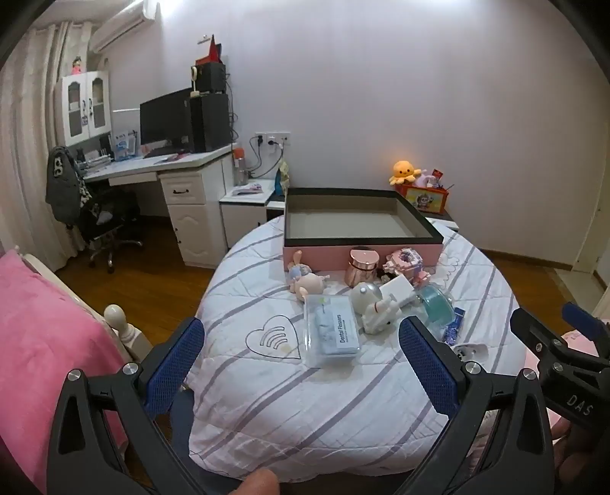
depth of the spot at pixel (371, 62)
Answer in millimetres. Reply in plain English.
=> Along the camera's viewing axis, the spot at pixel (371, 62) is 1066 mm out.
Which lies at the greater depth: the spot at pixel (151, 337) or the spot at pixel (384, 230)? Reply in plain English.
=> Of the spot at pixel (151, 337) and the spot at pixel (384, 230), the more distant from the viewpoint is the spot at pixel (151, 337).
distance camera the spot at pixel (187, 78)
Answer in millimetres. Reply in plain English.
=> The spot at pixel (187, 78) appears at a camera distance of 1262 mm.
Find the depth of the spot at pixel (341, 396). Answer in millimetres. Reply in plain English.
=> Along the camera's viewing axis, the spot at pixel (341, 396) is 206 mm out.
